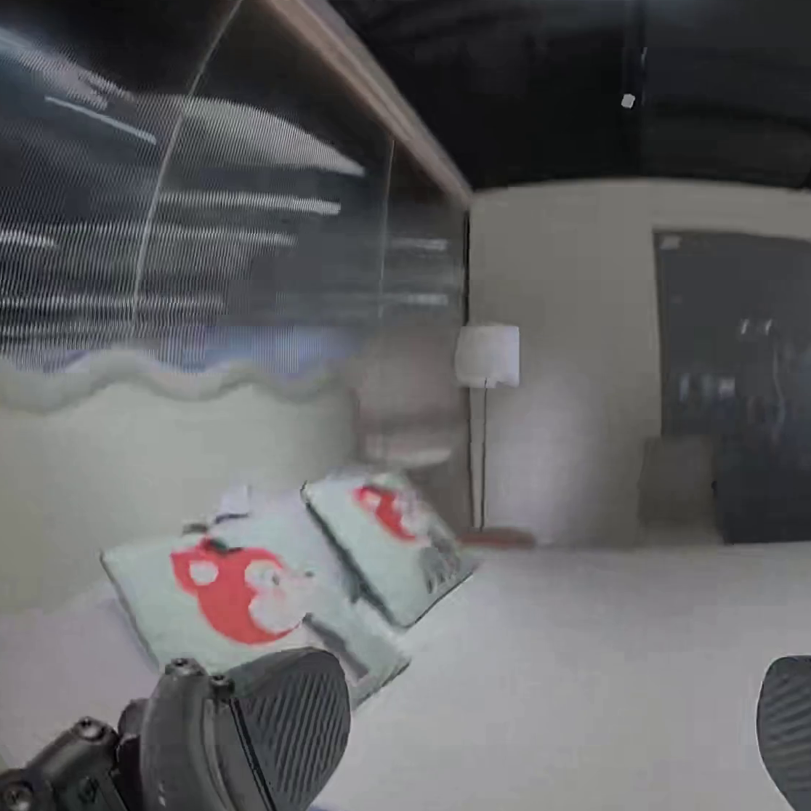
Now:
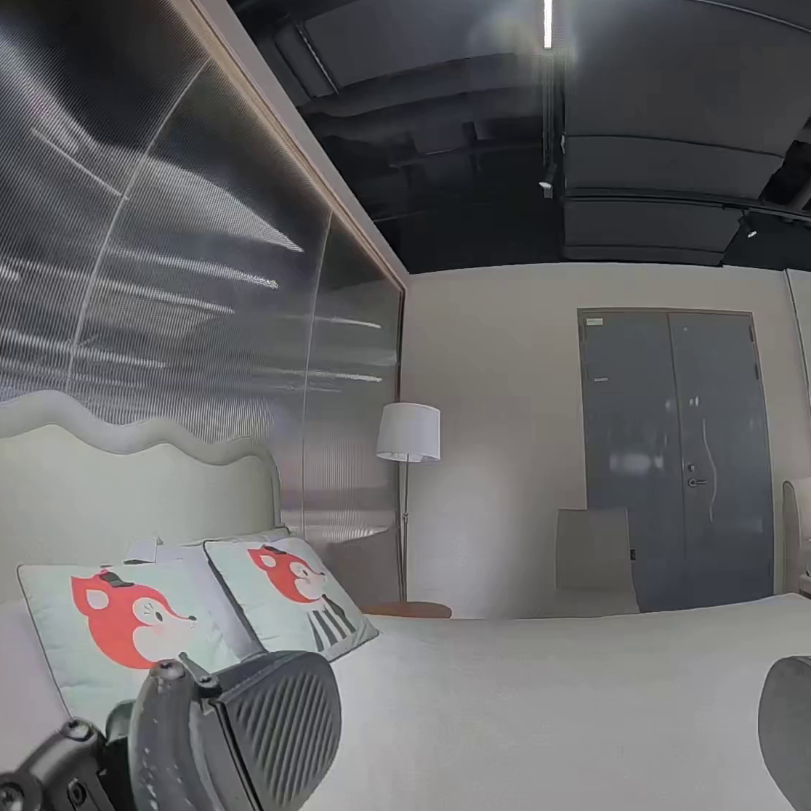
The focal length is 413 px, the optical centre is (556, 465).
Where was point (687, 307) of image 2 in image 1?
[765, 231]
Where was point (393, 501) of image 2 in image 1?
[464, 422]
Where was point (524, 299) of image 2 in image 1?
[596, 217]
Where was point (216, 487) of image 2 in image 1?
[301, 424]
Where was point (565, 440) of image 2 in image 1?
[640, 362]
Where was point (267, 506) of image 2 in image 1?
[351, 438]
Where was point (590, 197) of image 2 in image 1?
[669, 113]
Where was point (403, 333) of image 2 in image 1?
[470, 250]
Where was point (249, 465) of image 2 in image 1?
[331, 397]
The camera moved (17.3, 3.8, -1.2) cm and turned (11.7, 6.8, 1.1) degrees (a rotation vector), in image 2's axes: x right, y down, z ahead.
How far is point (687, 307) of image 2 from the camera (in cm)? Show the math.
Same point in image 1: (765, 231)
Lens distortion: too large to triangulate
Depth ≈ 304.0 cm
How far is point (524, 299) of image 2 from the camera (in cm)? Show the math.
Same point in image 1: (596, 217)
Lens distortion: too large to triangulate
Depth ≈ 303.3 cm
